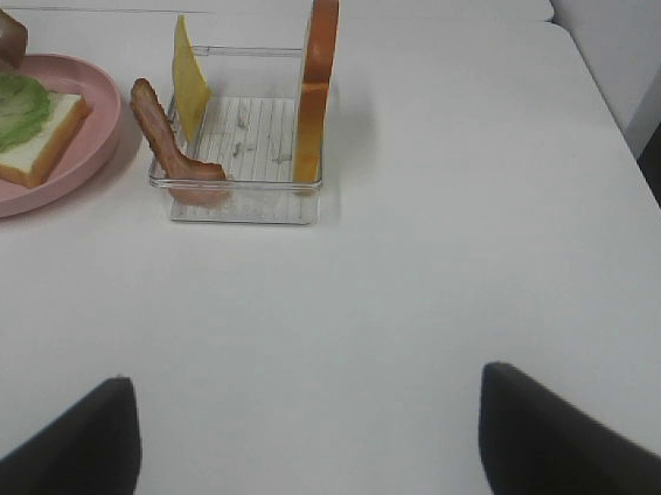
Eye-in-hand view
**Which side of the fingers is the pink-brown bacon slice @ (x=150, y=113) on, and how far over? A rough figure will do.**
4 inches to the left

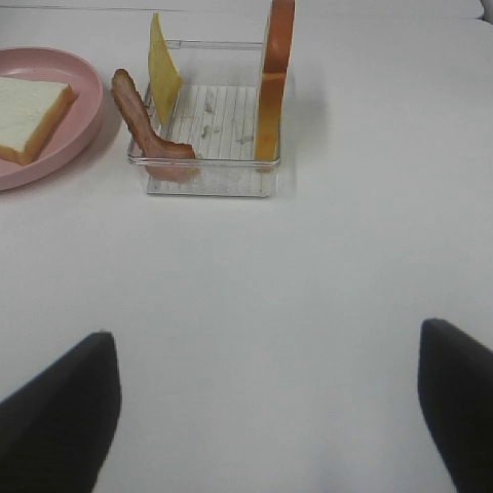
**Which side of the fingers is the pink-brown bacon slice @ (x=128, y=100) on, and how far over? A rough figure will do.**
4 inches to the left

